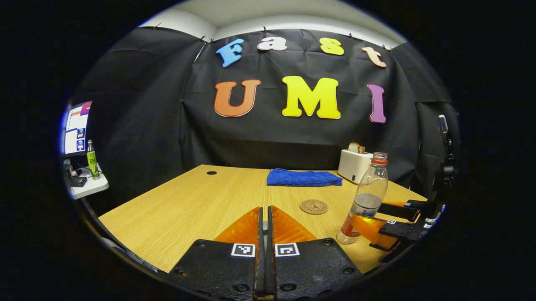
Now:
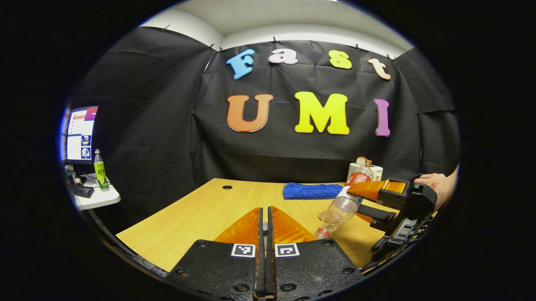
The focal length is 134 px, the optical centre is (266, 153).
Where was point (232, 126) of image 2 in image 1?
[218, 111]
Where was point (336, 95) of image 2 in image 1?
[326, 79]
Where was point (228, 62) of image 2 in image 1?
[218, 51]
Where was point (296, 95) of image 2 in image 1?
[284, 79]
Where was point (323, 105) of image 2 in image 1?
[312, 89]
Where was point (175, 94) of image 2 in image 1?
[164, 84]
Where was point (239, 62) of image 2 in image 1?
[228, 51]
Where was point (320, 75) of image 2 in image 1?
[309, 61]
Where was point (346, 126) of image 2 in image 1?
[337, 110]
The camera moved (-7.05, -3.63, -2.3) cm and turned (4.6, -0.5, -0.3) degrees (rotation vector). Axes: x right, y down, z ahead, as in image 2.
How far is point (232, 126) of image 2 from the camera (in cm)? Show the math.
Same point in image 1: (218, 111)
Lens distortion: too large to triangulate
Estimated depth ≈ 81.4 cm
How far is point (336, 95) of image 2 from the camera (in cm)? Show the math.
Same point in image 1: (326, 79)
Lens distortion: too large to triangulate
Estimated depth ≈ 70.0 cm
